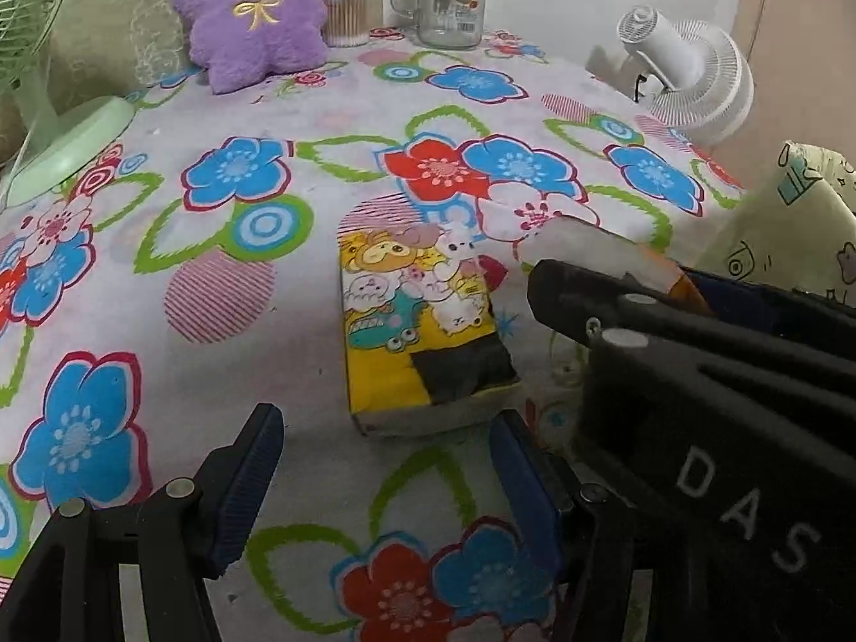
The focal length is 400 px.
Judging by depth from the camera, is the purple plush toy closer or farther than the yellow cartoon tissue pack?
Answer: farther
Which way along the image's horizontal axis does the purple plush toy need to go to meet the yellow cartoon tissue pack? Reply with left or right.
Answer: right
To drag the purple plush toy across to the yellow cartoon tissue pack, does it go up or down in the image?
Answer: down
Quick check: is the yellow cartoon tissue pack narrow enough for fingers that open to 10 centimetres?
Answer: yep
